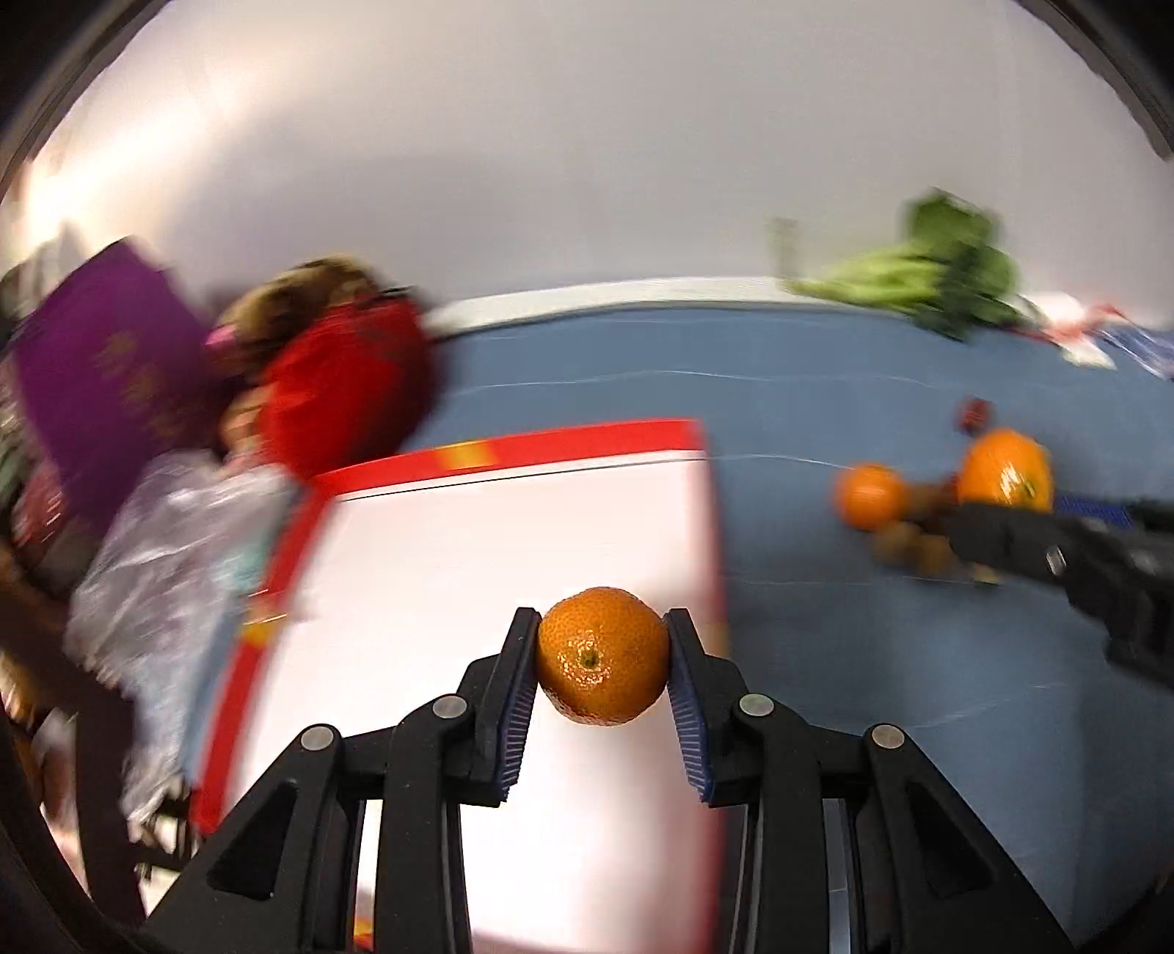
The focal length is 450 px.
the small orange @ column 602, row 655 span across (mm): 30
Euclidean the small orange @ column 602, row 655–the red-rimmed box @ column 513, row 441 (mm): 176
